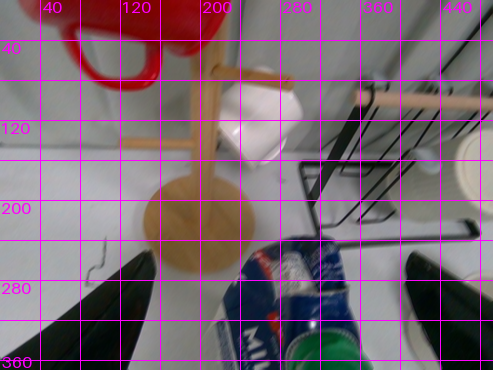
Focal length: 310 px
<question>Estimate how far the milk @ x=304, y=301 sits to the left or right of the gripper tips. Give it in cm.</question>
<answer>1.4 cm to the right.</answer>
